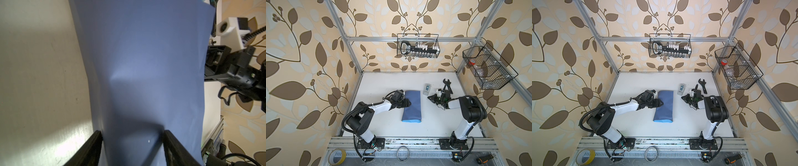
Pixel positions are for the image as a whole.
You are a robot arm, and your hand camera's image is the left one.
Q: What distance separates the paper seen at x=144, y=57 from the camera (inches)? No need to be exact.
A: 3 in or so.
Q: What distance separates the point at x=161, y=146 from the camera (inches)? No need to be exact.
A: 4 in or so.
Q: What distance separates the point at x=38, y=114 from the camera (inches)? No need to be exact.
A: 4 in or so.
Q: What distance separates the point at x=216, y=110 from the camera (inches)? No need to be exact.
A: 18 in or so.
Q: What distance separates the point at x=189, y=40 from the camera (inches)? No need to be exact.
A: 4 in or so.
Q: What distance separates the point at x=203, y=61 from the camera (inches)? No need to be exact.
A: 4 in or so.
